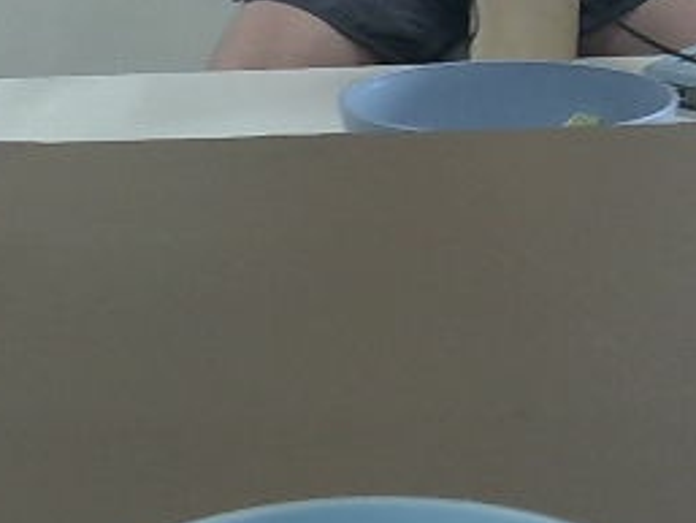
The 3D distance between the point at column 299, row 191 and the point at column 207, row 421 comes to 22.4 cm.
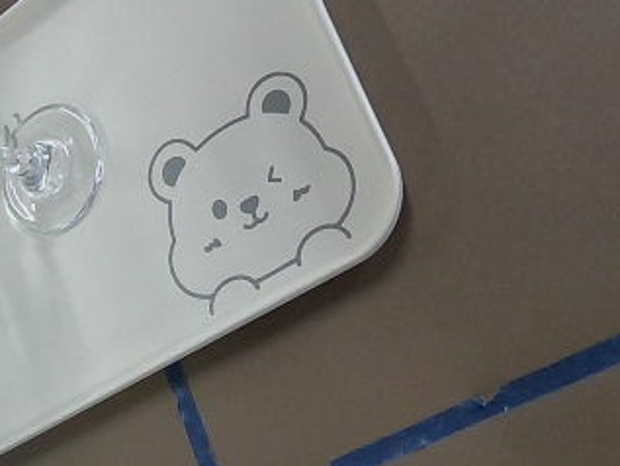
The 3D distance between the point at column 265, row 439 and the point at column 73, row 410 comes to 10.3 cm.
